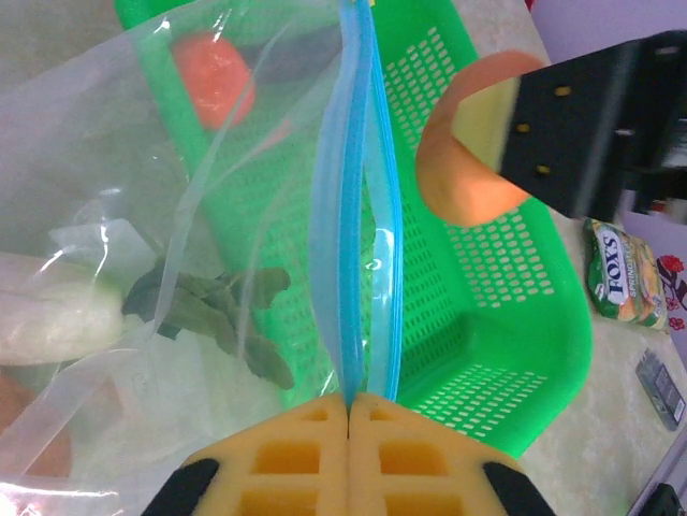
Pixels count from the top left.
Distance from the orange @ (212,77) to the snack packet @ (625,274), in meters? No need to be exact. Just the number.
0.54

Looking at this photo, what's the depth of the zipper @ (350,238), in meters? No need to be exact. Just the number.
0.09

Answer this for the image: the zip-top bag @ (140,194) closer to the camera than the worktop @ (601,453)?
Yes.

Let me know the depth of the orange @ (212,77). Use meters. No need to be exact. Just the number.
0.26

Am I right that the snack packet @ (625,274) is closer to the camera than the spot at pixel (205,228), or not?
No.

